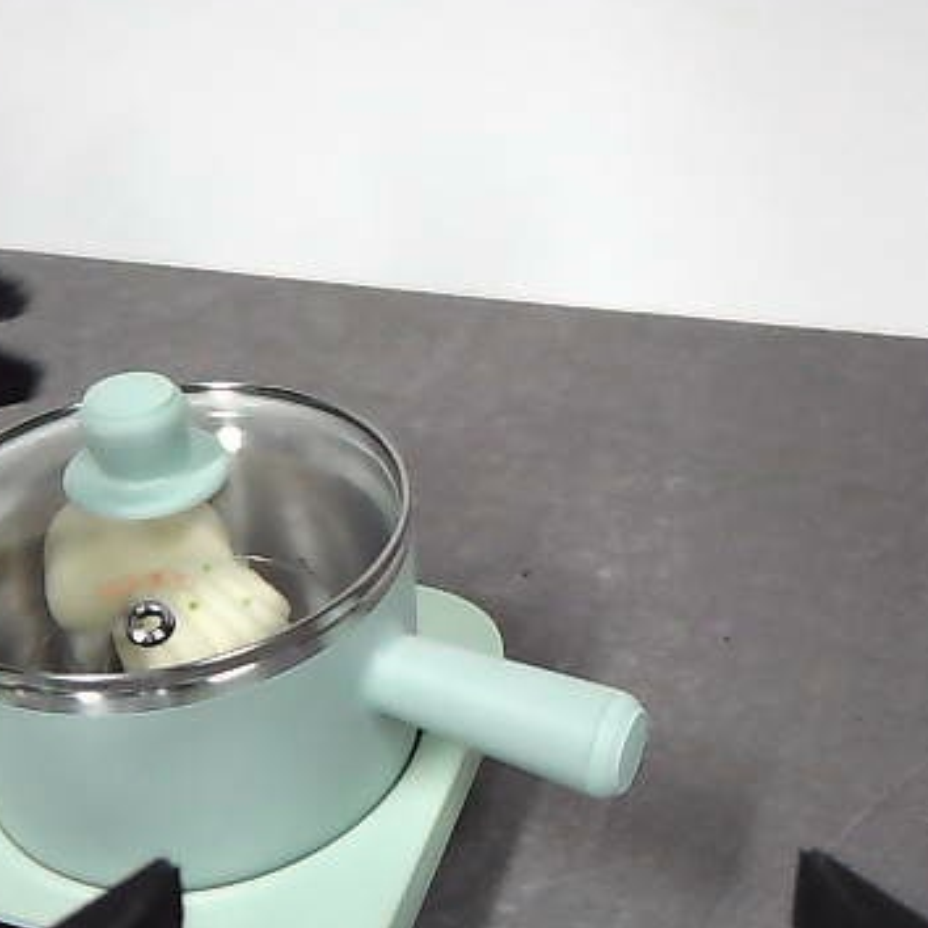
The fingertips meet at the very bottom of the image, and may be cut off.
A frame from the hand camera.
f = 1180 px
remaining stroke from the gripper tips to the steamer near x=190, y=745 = 19.0cm
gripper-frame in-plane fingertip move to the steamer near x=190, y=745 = Left by 8.3cm / down by 8.2cm
